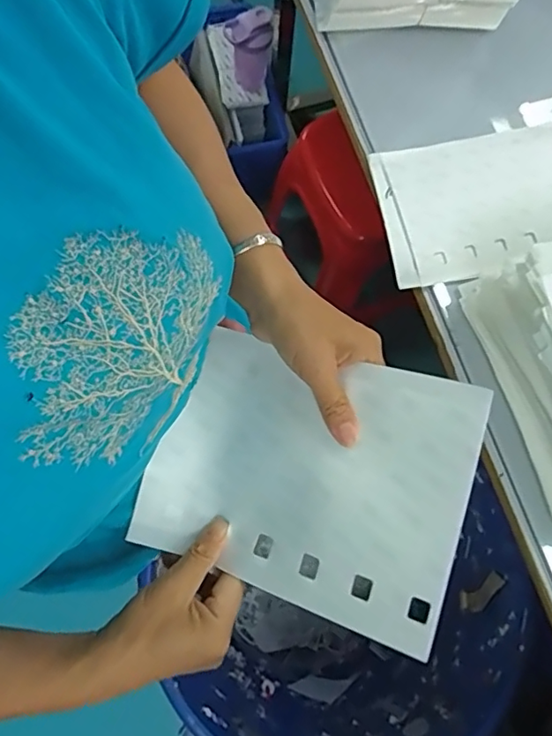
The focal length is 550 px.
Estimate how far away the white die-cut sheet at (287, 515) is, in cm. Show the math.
Edge pixels: (153, 452), (461, 534)
Physical size: about 22.0 cm
Size in pixels = sqrt((461 - 153)^2 + (534 - 452)^2) = 319 px
Depth = focal length * physical size / size in pixels = 550 * 22.0 / 319 = 37.9 cm
